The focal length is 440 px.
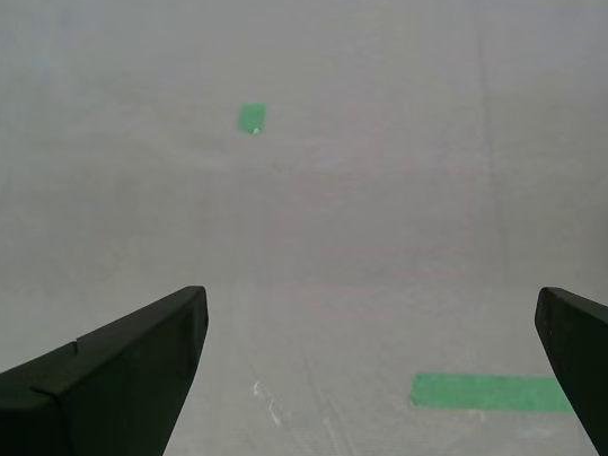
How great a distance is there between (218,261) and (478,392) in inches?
6.94

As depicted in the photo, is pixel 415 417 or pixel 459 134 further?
pixel 459 134

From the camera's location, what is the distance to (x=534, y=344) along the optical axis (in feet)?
0.836

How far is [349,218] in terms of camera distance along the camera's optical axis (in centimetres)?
29.3

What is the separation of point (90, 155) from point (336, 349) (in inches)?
8.72

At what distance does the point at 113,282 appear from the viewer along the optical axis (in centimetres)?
28.6

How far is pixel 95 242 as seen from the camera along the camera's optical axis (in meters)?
0.298

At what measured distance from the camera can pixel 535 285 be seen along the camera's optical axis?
10.58 inches

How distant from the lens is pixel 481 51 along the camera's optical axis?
34.2 centimetres

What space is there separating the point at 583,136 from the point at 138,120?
0.327 metres

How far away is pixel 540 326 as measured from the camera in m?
0.101

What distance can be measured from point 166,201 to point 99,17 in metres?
0.190

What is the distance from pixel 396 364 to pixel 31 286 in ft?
0.767

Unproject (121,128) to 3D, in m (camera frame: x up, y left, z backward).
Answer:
(0.073, 0.134, -0.333)

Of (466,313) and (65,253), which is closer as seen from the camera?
(466,313)

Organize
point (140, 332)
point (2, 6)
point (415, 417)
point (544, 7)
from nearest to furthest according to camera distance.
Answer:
point (140, 332) → point (415, 417) → point (544, 7) → point (2, 6)

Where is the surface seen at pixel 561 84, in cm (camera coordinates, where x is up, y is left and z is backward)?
(11.0, -19.7, -32.6)

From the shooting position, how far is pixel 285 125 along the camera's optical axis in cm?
32.5

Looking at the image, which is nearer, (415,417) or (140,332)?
(140,332)

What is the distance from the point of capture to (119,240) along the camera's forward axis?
297 millimetres

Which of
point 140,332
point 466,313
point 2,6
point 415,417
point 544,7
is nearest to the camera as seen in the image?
point 140,332

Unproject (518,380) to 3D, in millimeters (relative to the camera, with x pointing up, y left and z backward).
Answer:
(-89, -125, -248)

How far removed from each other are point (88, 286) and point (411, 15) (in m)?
0.318
